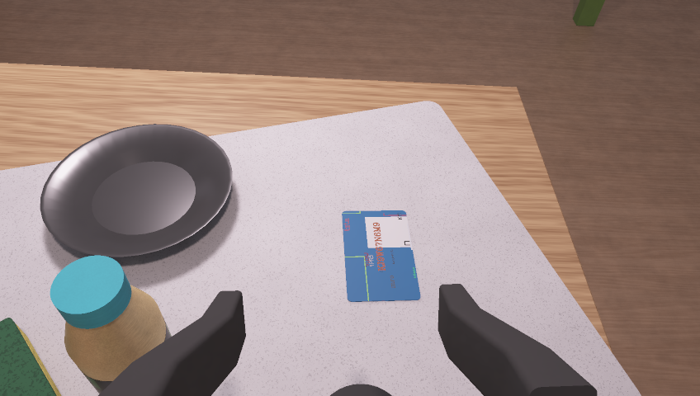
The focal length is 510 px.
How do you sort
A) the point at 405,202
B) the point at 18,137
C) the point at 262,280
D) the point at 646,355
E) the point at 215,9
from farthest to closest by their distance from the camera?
the point at 215,9, the point at 646,355, the point at 18,137, the point at 405,202, the point at 262,280

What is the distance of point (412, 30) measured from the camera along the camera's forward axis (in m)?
2.176

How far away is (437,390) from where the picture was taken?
0.329m

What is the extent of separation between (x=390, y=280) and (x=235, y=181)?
16.2 cm

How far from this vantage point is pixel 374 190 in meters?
0.444

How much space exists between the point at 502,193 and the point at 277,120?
0.733 feet

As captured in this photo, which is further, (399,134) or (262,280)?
(399,134)

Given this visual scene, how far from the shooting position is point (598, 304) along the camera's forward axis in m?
1.310

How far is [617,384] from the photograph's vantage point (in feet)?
1.110

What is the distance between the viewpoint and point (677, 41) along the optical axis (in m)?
2.228

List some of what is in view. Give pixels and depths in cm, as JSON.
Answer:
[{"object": "bottle", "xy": [105, 318], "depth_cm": 22.2}, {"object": "card", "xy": [379, 256], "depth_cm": 39.6}, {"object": "plate", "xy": [136, 190], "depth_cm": 42.5}]

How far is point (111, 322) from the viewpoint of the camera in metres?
0.228

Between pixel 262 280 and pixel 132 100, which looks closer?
pixel 262 280

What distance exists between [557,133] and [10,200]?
5.542ft

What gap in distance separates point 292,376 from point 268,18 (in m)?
2.070

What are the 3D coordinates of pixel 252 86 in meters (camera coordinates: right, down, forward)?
(-0.103, -0.118, 0.537)

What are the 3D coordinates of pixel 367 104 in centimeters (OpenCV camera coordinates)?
(1.8, -9.7, 52.7)

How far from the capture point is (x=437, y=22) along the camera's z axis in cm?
222.9
